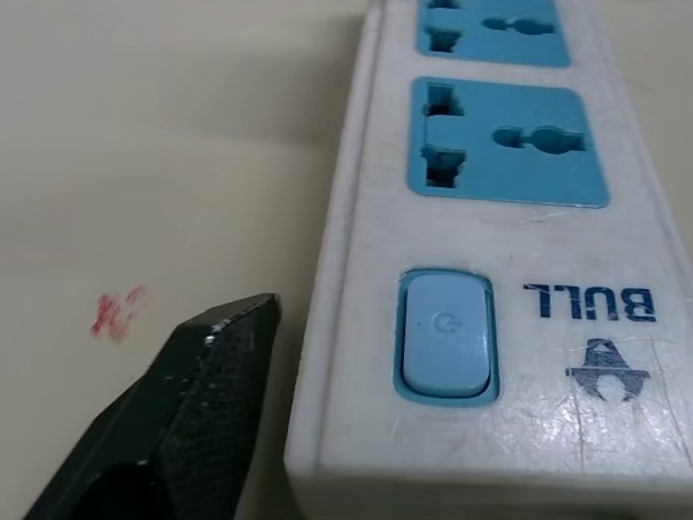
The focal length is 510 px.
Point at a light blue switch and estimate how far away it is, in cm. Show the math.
Pixel: (445, 318)
Endpoints: (404, 335), (489, 335)
Apparent size = 489 - 404 = 85 px
Actual size ≈ 1.2 cm
Distance = focal length · actual size / apparent size = 510 · 1.2 / 85 = 7.2 cm
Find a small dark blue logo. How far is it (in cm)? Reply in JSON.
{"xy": [603, 359], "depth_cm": 6.9}
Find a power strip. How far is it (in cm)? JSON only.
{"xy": [514, 378], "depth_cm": 6.7}
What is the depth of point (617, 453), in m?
0.062
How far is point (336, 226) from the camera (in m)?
0.083
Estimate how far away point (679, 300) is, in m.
0.075
